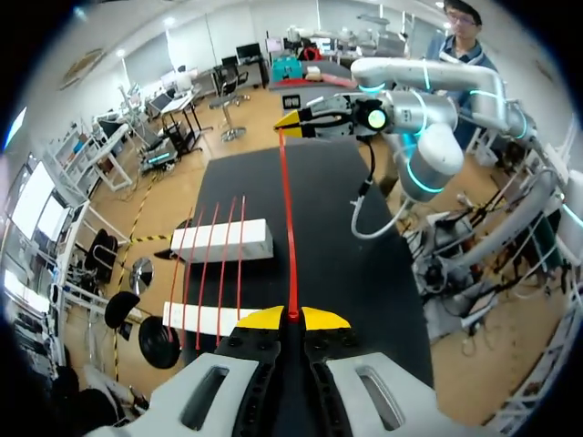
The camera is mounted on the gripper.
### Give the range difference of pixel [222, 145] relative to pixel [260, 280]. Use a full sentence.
Along the optical axis, pixel [222, 145] is offset behind pixel [260, 280] by 1.75 metres.

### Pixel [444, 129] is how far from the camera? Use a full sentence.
The distance between the lens and pixel [444, 129] is 0.25 metres.

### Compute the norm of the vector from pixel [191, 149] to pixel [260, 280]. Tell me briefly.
Straight-line distance, pixel [191, 149] to pixel [260, 280]: 2.56 metres.

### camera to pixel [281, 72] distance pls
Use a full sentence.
Pixel [281, 72] is at a depth of 1.38 metres.

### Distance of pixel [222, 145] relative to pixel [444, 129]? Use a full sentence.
The vector from pixel [444, 129] to pixel [222, 145] has a length of 2.52 metres.

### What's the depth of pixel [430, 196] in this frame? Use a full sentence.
The camera's distance to pixel [430, 196] comes out to 0.34 metres.

